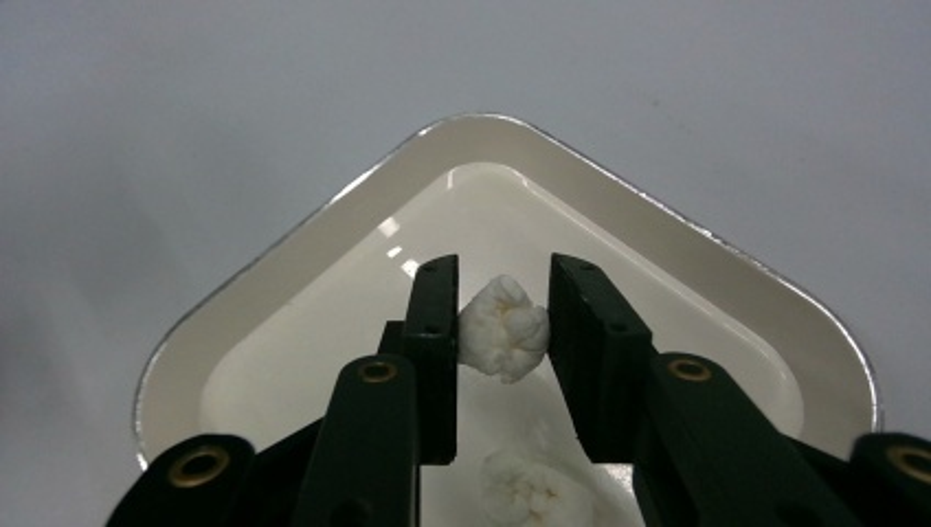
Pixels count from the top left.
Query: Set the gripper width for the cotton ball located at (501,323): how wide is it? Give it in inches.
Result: 0.7 inches
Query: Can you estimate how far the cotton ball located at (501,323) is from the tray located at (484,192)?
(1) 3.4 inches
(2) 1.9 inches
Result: 1
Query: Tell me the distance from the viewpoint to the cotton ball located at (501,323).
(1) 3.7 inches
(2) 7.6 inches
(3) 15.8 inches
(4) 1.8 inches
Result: 1
